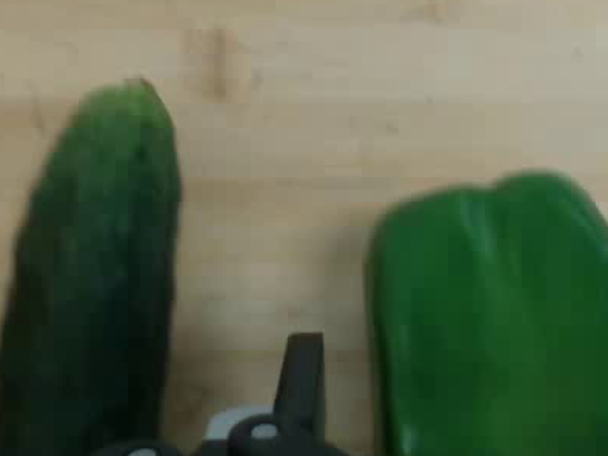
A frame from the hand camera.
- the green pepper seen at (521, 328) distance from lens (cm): 18.9
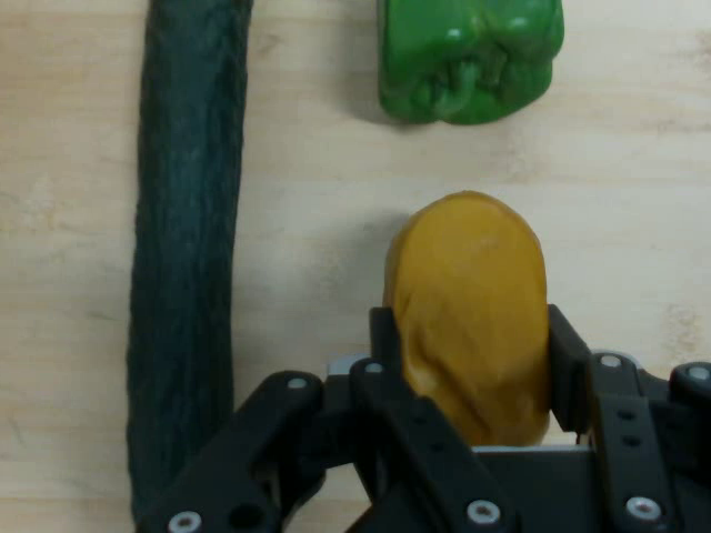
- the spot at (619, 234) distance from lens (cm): 26.6
